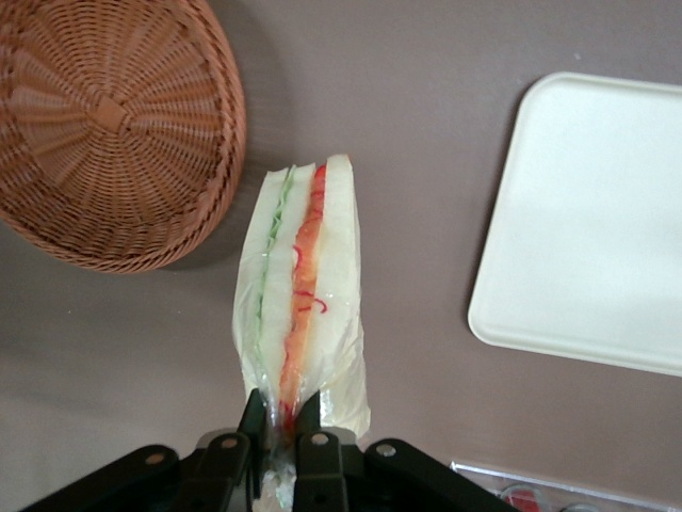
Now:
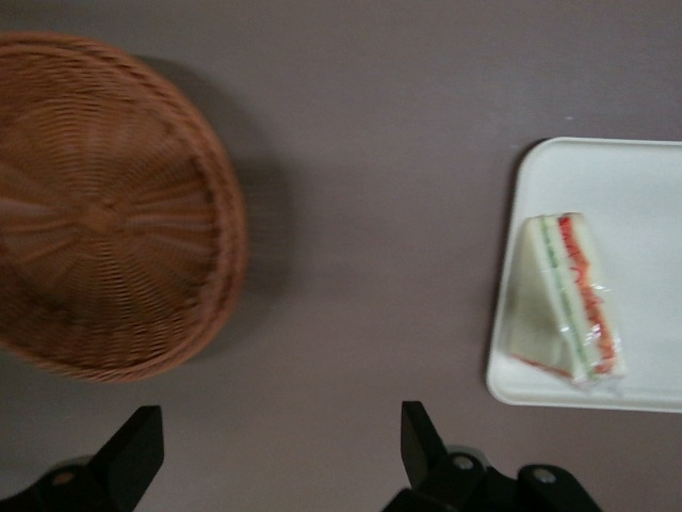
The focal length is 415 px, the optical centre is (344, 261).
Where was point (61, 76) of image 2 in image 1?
out of view
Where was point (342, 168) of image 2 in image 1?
[347, 87]
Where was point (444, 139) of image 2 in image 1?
[449, 67]
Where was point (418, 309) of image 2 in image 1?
[407, 239]
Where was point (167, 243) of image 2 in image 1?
[173, 146]
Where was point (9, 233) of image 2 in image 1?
[27, 121]
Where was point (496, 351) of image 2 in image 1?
[479, 288]
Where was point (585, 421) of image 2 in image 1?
[559, 371]
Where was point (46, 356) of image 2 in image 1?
[52, 242]
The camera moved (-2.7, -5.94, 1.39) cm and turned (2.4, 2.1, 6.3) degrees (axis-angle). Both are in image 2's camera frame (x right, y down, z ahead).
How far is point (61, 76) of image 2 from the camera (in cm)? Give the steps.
Same point in image 1: out of view, so can't triangulate
Depth: about 33.1 cm
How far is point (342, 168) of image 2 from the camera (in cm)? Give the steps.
Same point in image 1: (347, 87)
Lens distortion: small
Corrected for the turn = (347, 87) rotated by (-2.4, -2.1, -6.3) degrees = (314, 108)
Parallax in y = 108 - 168 = -60 px
Pixels from centre = 108 - 261 = -153 px
Depth = (focal length * move down - pixels from centre * move ahead) / parallax = (415 * (-5.94) - (-153) * 1.39) / (-60) = (-2465.1 - (-212.67)) / (-60) = -2252.43 / (-60) = 37.5 cm
